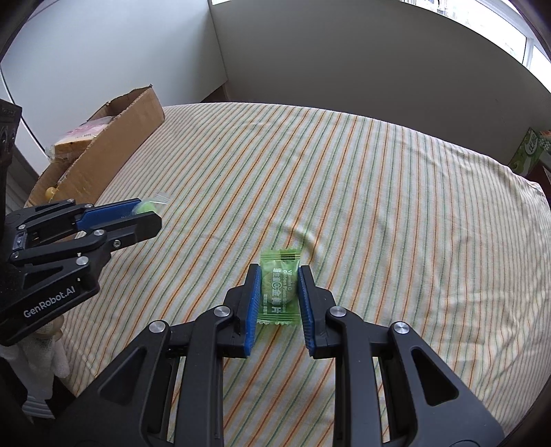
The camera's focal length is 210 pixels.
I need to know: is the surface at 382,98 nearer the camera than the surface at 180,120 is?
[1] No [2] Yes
[1] No
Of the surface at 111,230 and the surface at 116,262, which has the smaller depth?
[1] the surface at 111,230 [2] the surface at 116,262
[1] the surface at 111,230
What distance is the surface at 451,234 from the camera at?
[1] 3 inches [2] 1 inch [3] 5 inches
[3] 5 inches
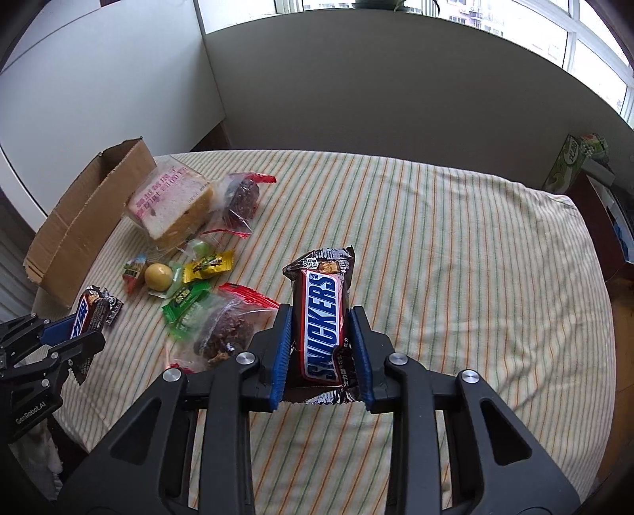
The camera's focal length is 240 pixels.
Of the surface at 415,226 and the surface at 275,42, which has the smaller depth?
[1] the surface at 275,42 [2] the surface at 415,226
[2] the surface at 415,226
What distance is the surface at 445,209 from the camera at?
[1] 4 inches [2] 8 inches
[2] 8 inches
